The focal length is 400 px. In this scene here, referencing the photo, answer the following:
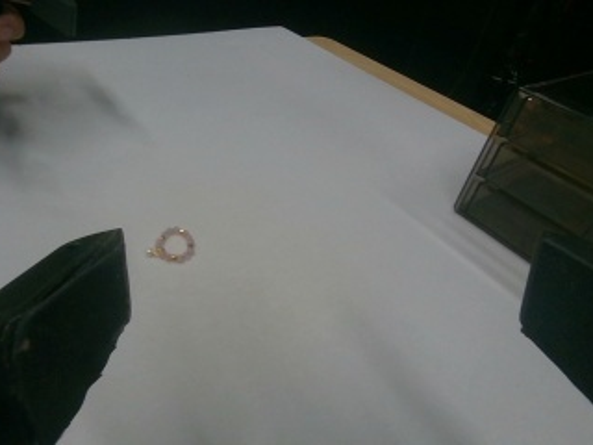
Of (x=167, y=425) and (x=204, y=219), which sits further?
(x=204, y=219)

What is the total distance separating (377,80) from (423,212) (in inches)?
10.60

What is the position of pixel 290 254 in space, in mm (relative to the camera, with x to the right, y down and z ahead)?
(-4, 21, 265)

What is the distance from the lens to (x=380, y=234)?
0.295m

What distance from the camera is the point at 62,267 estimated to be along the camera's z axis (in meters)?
0.068

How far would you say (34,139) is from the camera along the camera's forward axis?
31.6 centimetres

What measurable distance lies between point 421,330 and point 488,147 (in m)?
0.144

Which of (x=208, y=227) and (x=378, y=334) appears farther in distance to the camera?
(x=208, y=227)

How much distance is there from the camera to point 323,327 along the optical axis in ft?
0.741

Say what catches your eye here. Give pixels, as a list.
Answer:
- bracelet (175, 245)

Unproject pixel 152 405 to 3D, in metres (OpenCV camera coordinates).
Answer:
(-0.065, 0.083, 0.180)

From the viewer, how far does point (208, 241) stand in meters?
0.262

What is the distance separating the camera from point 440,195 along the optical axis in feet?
1.128

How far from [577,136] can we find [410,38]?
1.407 meters

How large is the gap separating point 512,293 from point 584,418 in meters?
0.080

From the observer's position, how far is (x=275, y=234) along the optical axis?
27.8 centimetres

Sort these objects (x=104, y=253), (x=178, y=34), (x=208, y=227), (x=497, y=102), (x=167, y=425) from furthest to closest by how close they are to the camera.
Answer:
(x=497, y=102) → (x=178, y=34) → (x=208, y=227) → (x=167, y=425) → (x=104, y=253)

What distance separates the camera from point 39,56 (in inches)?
16.97
